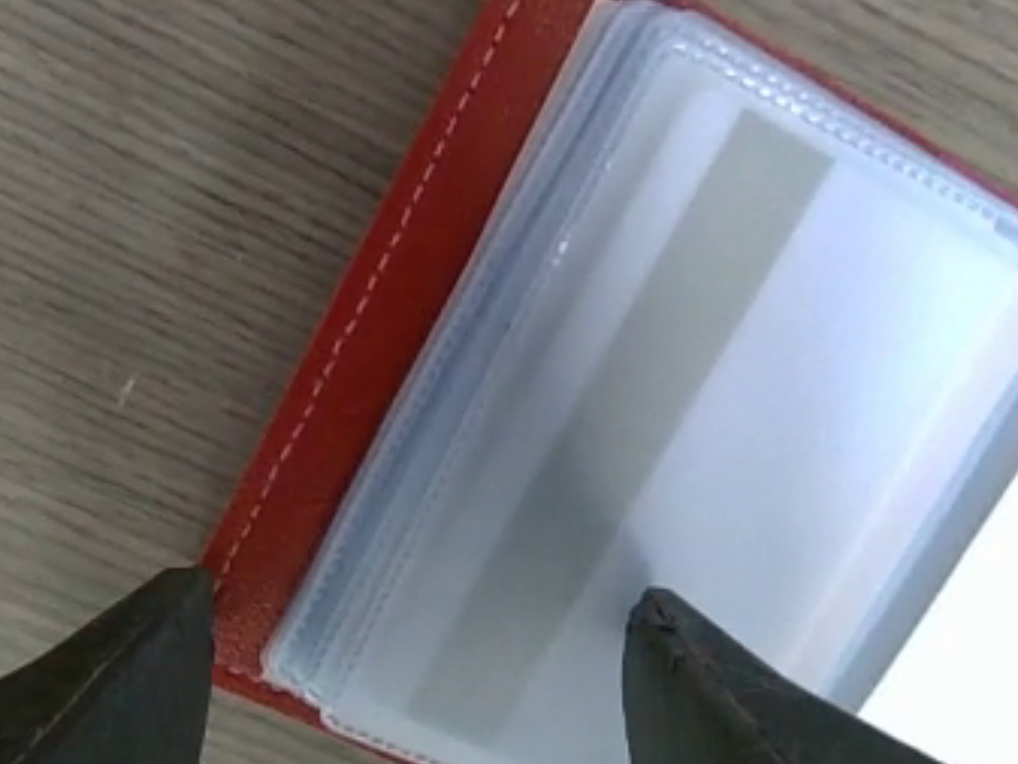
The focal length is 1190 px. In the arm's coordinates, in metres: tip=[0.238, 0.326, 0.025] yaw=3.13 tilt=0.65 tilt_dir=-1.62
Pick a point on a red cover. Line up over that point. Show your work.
Red cover: at (433, 215)
Where the gripper would land: (411, 610)
Gap right in the image ≈ 0.003 m
Gap up in the image ≈ 0.049 m
Image right, in the arm's axes = (cos(yaw), sin(yaw)) = (cos(3.13), sin(3.13)) = (-1.000, 0.012)
Image up, in the arm's axes = (-sin(yaw), cos(yaw)) = (-0.012, -1.000)
Move = gap right × image right + gap up × image up = 0.003 × (-1.000, 0.012) + 0.049 × (-0.012, -1.000) = (-0.004, -0.049) m
Goal = tip + move = (0.238, 0.326) + (-0.004, -0.049) = (0.234, 0.277) m
Distance to move = √((-0.004)² + (-0.049)²) = 0.049 m
Lined up before moving (within 0.02 m)? 0.049 ≥ 0.02, so no
